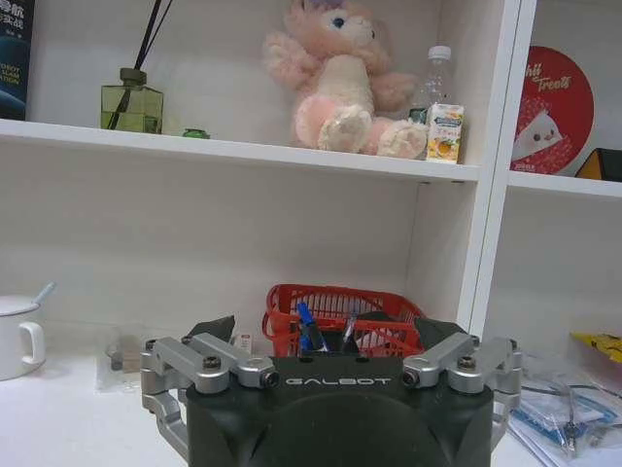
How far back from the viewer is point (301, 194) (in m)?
0.704

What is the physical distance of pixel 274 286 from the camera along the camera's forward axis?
2.240ft

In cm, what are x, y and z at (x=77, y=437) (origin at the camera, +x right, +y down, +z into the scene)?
(-25.6, 22.5, 42.2)

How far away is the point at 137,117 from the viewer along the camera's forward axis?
61.1 centimetres

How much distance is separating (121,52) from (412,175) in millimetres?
554

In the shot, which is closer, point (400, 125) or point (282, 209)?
point (400, 125)

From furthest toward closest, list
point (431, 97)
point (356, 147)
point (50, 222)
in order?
1. point (50, 222)
2. point (431, 97)
3. point (356, 147)

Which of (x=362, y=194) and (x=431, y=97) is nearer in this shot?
(x=431, y=97)

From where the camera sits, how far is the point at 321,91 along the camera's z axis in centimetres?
54.1

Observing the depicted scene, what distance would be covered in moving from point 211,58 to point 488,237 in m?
0.544

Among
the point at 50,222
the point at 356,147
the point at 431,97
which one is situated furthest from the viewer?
the point at 50,222

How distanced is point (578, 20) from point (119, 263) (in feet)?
3.076

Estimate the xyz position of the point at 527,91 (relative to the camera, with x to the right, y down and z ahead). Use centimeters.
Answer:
(36.2, -23.6, 61.8)

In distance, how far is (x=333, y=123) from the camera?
0.459 meters

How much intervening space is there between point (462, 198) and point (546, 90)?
11.13 inches

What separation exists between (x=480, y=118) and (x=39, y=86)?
0.728 metres

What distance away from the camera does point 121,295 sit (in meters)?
0.725

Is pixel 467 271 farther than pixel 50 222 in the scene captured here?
No

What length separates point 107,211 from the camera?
70.3 cm

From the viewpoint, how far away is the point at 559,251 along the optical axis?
0.731 metres

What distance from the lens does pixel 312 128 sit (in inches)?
19.35

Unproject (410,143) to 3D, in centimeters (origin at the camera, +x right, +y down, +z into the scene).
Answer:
(13.9, -12.3, 50.5)

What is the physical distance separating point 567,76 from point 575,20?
0.442 ft
